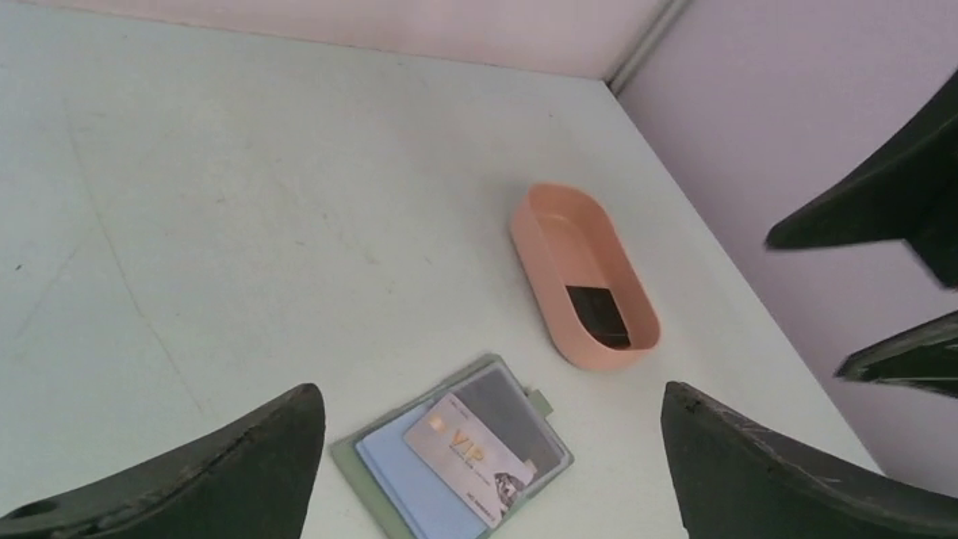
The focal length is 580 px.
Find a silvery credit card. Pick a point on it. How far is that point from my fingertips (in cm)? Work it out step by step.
Where the fingertips would meet: at (492, 396), depth: about 14.9 cm
Silvery credit card: at (449, 439), depth: about 40.6 cm
Ahead = object depth - fingertip depth = 40.6 - 14.9 = 25.7 cm
Right of the fingertips: about -3.2 cm
Down from the fingertips: about 6.1 cm
Distance = sqrt(ahead^2 + right^2 + down^2) = sqrt(25.7^2 + (-3.2)^2 + 6.1^2) = 26.6 cm
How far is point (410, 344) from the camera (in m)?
0.440
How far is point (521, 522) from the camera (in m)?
0.406
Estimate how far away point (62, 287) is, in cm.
34.2
